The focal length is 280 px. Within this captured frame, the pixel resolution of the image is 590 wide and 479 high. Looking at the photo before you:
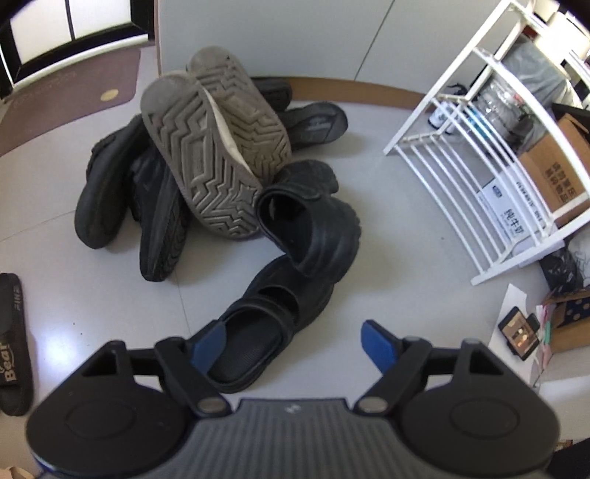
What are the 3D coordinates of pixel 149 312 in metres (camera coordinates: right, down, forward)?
(-0.248, 0.094, 0.385)

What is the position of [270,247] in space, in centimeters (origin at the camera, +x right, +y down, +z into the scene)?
(-5.1, -1.5, 47.7)

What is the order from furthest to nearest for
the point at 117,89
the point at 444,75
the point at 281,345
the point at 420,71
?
the point at 420,71
the point at 117,89
the point at 444,75
the point at 281,345

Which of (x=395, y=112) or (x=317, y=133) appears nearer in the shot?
(x=317, y=133)

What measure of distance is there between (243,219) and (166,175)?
14.4 centimetres

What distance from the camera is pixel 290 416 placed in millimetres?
57

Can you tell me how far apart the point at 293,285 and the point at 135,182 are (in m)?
0.314

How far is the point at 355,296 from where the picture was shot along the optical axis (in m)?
0.484

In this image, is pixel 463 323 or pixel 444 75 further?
pixel 463 323

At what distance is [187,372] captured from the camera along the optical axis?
0.228 feet

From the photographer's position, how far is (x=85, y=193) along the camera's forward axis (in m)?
0.307

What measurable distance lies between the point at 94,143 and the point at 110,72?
0.347 metres

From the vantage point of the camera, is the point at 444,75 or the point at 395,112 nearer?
the point at 444,75

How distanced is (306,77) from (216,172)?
1.378ft

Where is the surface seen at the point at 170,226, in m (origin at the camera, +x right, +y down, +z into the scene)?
(-0.183, -0.042, 0.347)

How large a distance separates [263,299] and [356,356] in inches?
8.99

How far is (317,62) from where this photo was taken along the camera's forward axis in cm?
52.5

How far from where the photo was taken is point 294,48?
465mm

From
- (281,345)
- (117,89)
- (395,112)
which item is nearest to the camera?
(281,345)

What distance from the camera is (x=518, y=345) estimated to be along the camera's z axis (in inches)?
19.71

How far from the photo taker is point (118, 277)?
1.273 ft

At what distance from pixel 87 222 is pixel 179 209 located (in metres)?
0.158

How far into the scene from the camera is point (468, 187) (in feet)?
2.285
